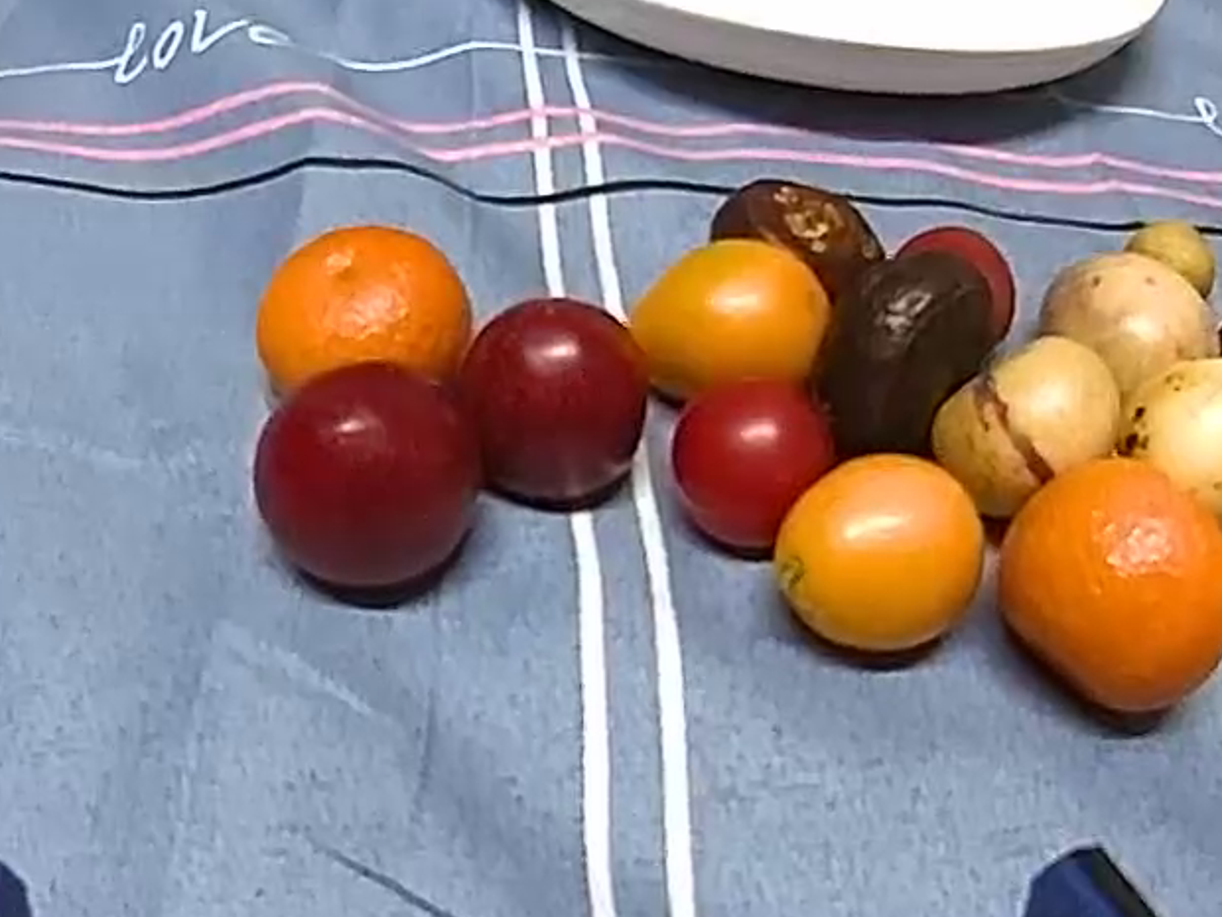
[request] If the robot picked up the small round glossy red fruit at (x=365, y=472), would it need to carry it left or right to reach the orange fruit at (x=1120, y=578)?
a) left
b) right
[reply] b) right
[request] Does the small round glossy red fruit at (x=365, y=472) come in wider than 0.089 metres?
a) No
b) Yes
[reply] a) No
